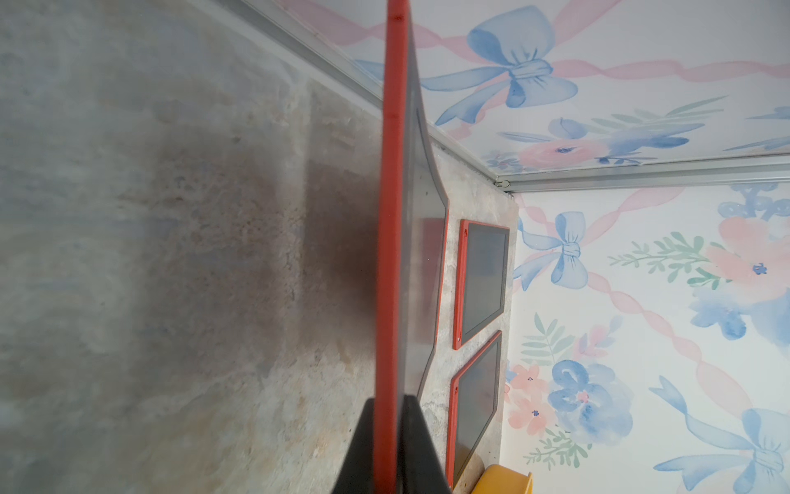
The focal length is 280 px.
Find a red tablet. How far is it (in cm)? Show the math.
Position in the image: (484, 241)
Opposite edges: (477, 332), (485, 223)
Size in pixels = sqrt((485 - 477)^2 + (332 - 223)^2) = 109 px
True size ≈ 14.2 cm
Distance = focal length * true size / size in pixels = 280 * 14.2 / 109 = 36.5 cm
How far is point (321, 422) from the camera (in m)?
0.162
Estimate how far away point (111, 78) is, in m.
0.083
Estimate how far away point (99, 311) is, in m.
0.085
